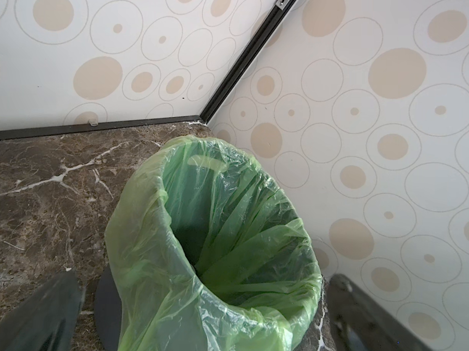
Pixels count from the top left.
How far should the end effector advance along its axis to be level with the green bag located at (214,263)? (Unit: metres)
Approx. 0.206 m.
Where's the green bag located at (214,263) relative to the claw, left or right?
Right.
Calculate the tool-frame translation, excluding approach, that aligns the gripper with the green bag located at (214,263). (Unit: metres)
Right by 0.022 m; down by 0.241 m.
